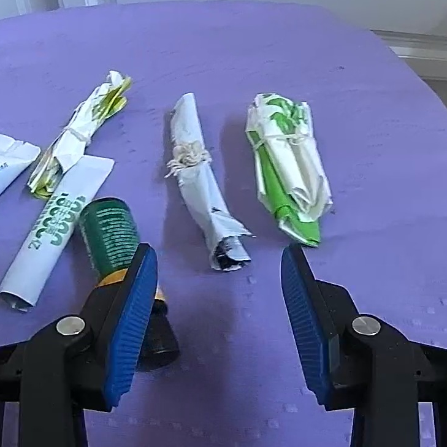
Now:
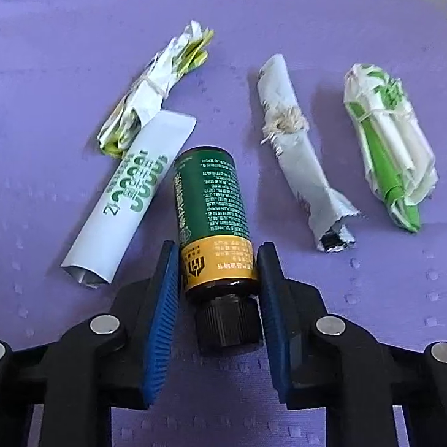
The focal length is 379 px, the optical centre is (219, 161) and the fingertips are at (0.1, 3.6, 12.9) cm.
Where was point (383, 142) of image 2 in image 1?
[275, 166]
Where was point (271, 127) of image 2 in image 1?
[175, 163]
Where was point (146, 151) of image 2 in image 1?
[67, 193]
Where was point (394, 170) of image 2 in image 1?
[283, 190]
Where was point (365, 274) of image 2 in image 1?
[259, 289]
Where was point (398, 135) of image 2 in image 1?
[292, 157]
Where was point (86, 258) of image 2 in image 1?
[15, 286]
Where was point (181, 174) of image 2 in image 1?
[85, 220]
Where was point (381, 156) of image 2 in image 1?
[272, 178]
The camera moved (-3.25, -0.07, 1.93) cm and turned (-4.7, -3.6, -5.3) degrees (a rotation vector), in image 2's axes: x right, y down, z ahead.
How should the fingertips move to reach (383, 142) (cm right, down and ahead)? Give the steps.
Same point in image 1: (275, 166)
Lens distortion: too large to triangulate
Depth by eye ≈ 14.4 cm
Right of the camera ≈ 6.7 cm
Down from the camera ≈ -0.7 cm
From the fingertips = (right, down, depth) - fingertips = (6.7, -0.7, 14.4) - (0.1, 3.6, 12.9) = (6.6, -4.3, 1.5) cm
If I closed now, would that point be between the fingertips? no
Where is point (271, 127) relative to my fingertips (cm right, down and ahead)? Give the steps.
Same point in image 1: (175, 163)
Lens distortion: small
Corrected for the turn = (175, 163) rotated by (4.7, 3.6, 5.3) degrees = (200, 129)
Disparity in x = 200 - 271 = -71 px
Pixels from centre = 200 - 219 = -19 px
Depth = (focal length * move right - pixels from centre * move ahead) / disparity = (379 * (-3.25) - (-19) * 1.93) / (-71) = (-1231.75 - (-36.67)) / (-71) = -1195.08 / (-71) = 16.8 cm
Right of the camera = (x - centre x) * depth / focal length = (271 - 219) * 16.8 / 379 = 2.3 cm
Down from the camera = (y - centre y) * depth / focal length = (127 - 161) * 16.8 / 379 = -1.5 cm
From the fingertips = (right, down, depth) - fingertips = (2.3, -1.5, 16.8) - (0.1, 3.6, 12.9) = (2.2, -5.1, 3.9) cm
If I closed now, would that point be between the fingertips? no
